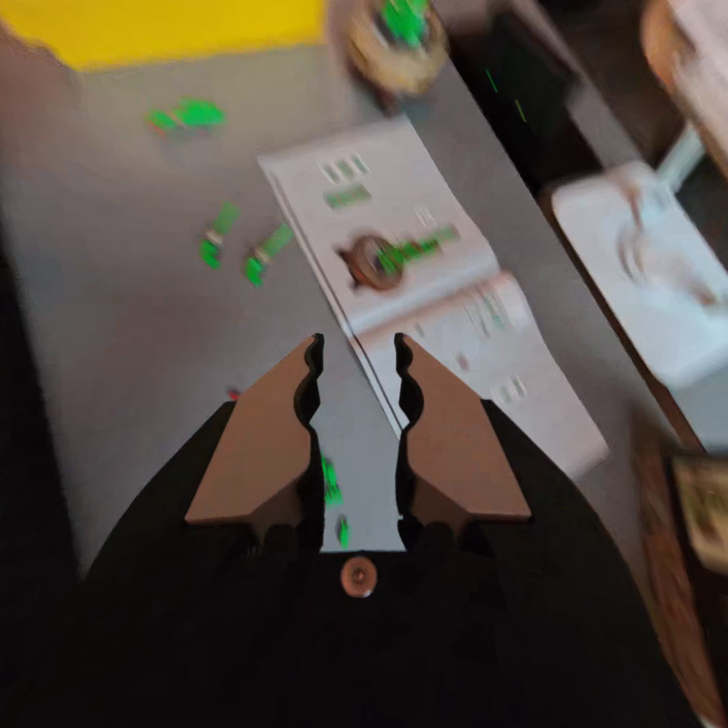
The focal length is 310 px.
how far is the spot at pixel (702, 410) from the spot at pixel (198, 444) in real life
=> about 0.448 metres
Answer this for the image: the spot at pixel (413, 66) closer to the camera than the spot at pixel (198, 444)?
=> no
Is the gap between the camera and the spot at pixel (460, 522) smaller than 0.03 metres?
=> no
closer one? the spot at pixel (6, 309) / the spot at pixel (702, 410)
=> the spot at pixel (6, 309)
